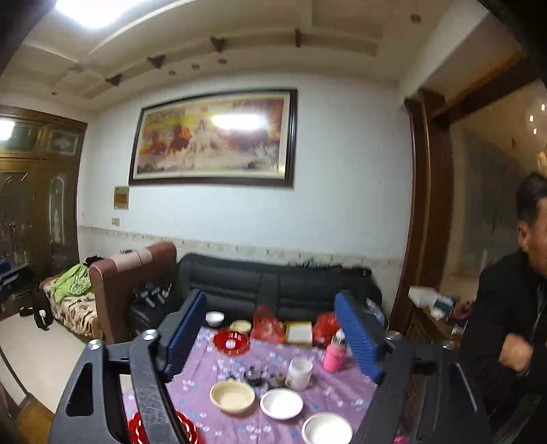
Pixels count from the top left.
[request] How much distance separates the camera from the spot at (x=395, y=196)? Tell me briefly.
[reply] The spot at (x=395, y=196) appears at a camera distance of 1.718 m.
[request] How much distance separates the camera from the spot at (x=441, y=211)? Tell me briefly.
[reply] The spot at (x=441, y=211) appears at a camera distance of 1.183 m.
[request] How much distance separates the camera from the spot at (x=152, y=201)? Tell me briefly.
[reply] The spot at (x=152, y=201) appears at a camera distance of 2.057 m.
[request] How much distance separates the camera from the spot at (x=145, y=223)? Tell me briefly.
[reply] The spot at (x=145, y=223) appears at a camera distance of 2.106 m.
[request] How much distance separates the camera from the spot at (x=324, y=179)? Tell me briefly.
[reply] The spot at (x=324, y=179) appears at a camera distance of 1.797 m.
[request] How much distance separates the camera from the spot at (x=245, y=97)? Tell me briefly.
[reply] The spot at (x=245, y=97) appears at a camera distance of 1.785 m.
